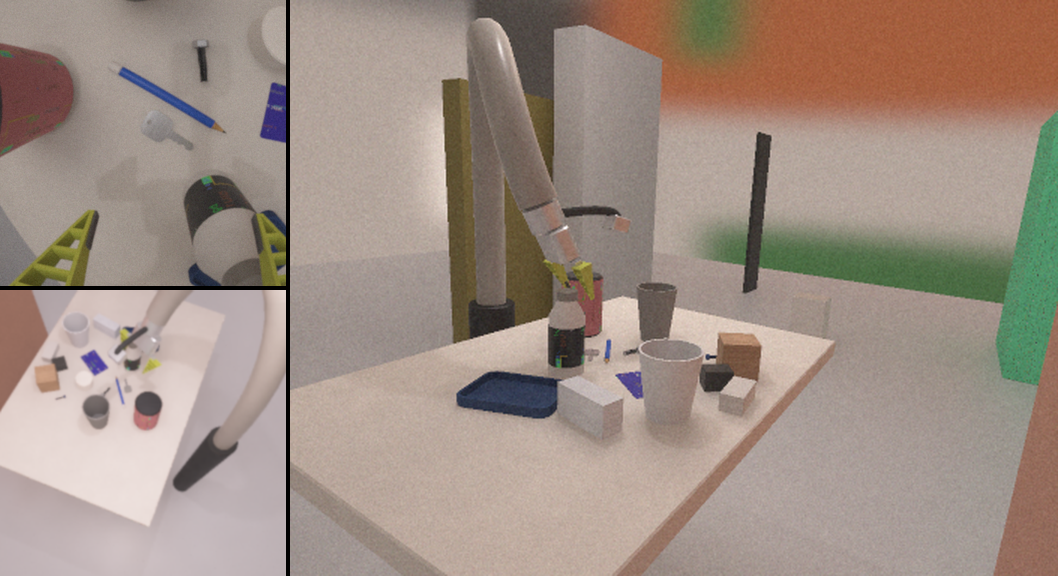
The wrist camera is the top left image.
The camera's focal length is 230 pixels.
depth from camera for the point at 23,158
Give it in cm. The camera is 21.6 centimetres from the point at 23,158.
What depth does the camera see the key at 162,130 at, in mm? I'd say 198 millimetres.
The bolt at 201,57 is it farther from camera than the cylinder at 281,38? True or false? True
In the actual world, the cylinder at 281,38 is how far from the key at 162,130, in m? Looks like 0.124 metres.
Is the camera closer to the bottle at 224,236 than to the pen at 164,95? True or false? True
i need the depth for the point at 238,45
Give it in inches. About 7.0 inches.
